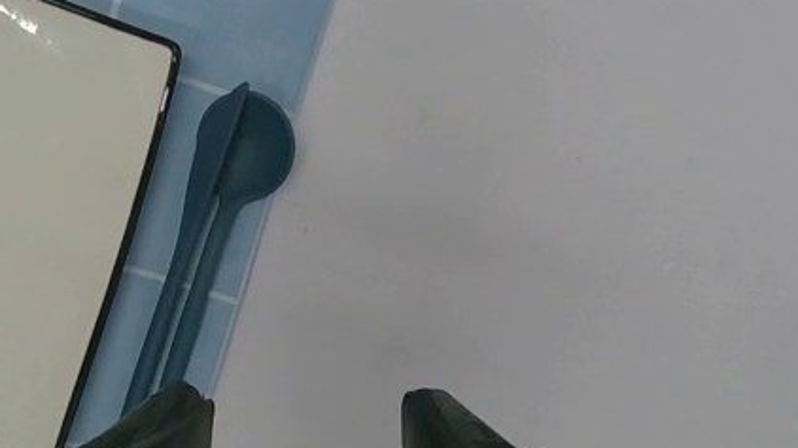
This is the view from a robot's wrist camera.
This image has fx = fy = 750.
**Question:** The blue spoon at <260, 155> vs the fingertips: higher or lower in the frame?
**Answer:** Higher

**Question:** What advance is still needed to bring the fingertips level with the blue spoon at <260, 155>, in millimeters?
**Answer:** Approx. 160 mm

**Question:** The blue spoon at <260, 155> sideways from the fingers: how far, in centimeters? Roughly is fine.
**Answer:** Left 2 cm

